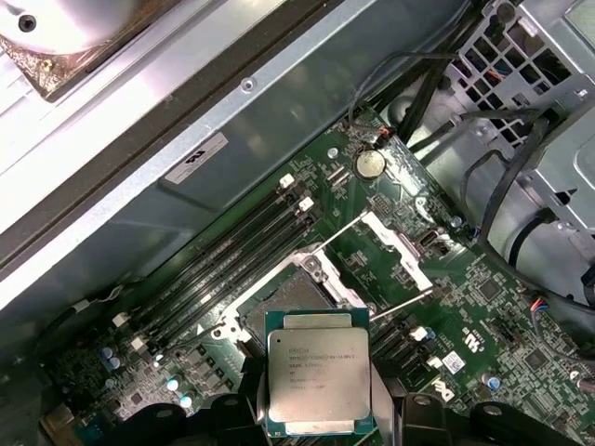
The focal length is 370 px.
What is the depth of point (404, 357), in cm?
25.3
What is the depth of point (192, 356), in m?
0.256
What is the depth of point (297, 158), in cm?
26.9
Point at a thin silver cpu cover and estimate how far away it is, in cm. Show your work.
Location: (319, 366)
Edges: (317, 329), (320, 421)
Span in the image = √((320 − 317)² + (421 − 329)²) = 92 px
Actual span ≈ 3.7 cm
Distance from the camera = focal length × actual span ÷ span in the image = 370 × 3.7 ÷ 92 = 14.9 cm
